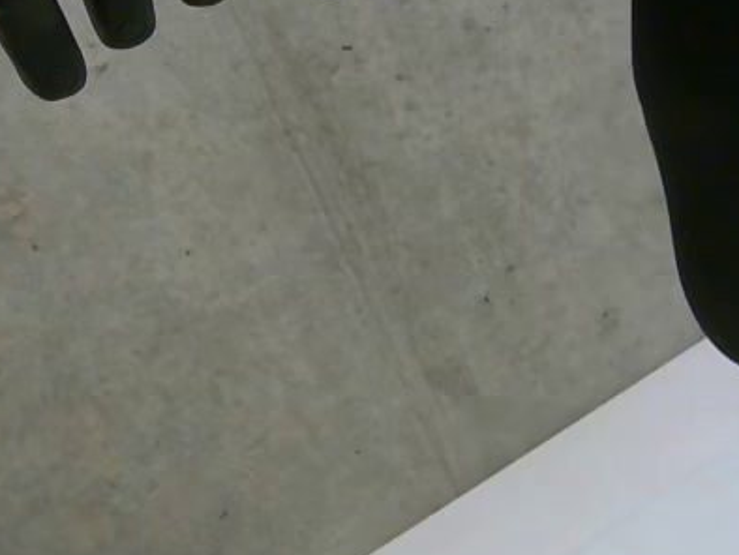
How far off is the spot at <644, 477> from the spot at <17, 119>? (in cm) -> 57.9
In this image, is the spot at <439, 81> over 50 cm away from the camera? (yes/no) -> Yes
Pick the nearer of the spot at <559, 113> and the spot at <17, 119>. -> spot at <17, 119>
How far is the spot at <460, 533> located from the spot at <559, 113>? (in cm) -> 41.7
